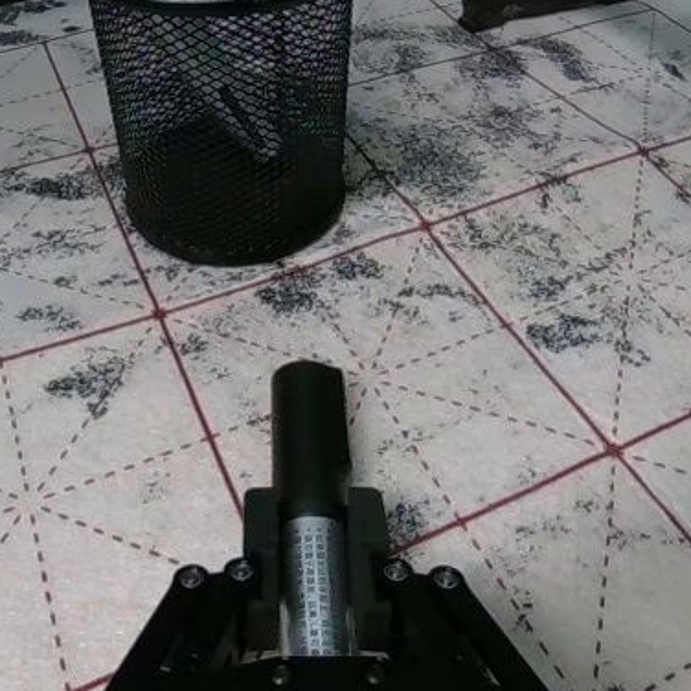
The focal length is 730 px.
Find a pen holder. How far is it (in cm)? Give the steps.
Pixel: (232, 114)
Opposite edges: (105, 75), (346, 75)
Span in pixels = 346 - 105 = 241 px
Actual span ~ 7.5 cm
Depth = focal length * actual span / span in pixels = 730 * 7.5 / 241 = 22.7 cm
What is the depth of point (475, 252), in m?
0.256
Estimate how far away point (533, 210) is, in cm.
27.1
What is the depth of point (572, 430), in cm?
20.6
